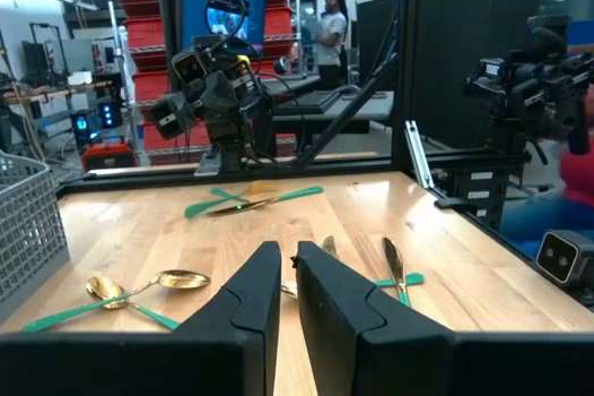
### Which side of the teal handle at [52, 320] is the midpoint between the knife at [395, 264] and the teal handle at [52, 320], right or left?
Right

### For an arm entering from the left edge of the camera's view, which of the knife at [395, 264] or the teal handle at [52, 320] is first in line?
The teal handle

